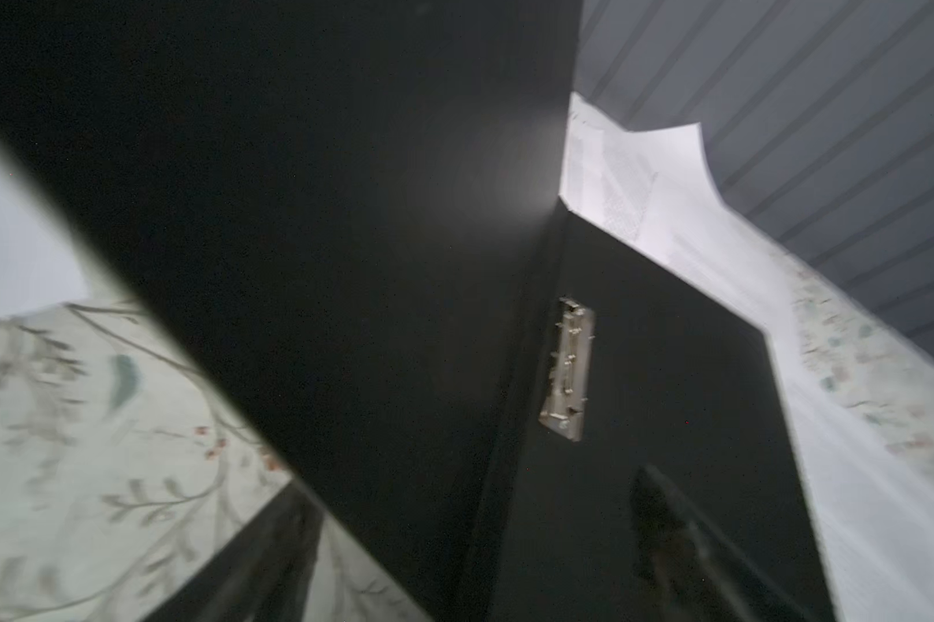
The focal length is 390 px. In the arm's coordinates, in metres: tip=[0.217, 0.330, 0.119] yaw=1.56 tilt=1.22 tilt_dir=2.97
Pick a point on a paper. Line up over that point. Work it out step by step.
Paper: pixel (31, 254)
Where the gripper would land: (377, 554)
Gap right in the image: about -0.177 m
Gap up in the image: about 0.099 m
Image right, in the arm's axes = (cos(yaw), sin(yaw)) = (cos(1.56), sin(1.56)) = (0.011, 1.000)
Image up, in the arm's axes = (-sin(yaw), cos(yaw)) = (-1.000, 0.011)
Move = gap right * image right + gap up * image up = -0.177 * (0.011, 1.000) + 0.099 * (-1.000, 0.011) = (-0.101, -0.176) m
New position = tip + move = (0.217, 0.330) + (-0.101, -0.176) = (0.116, 0.154) m
Distance to move = sqrt((-0.101)^2 + (-0.176)^2) = 0.203 m
Lined up already (within 0.02 m)? 0.203 >= 0.02, so no
